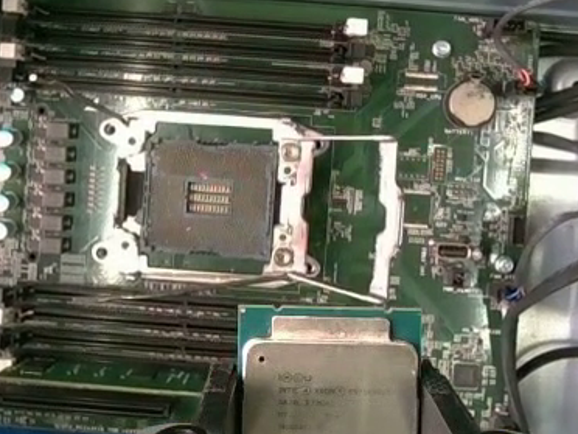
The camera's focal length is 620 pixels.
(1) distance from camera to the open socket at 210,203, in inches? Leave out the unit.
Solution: 10.9
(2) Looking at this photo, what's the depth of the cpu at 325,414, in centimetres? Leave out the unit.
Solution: 14.9
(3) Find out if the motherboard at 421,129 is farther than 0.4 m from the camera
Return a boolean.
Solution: False
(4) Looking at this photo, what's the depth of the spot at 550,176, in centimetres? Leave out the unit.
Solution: 29.0
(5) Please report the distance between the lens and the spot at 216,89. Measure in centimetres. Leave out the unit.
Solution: 27.5
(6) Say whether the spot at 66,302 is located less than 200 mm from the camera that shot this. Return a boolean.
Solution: False
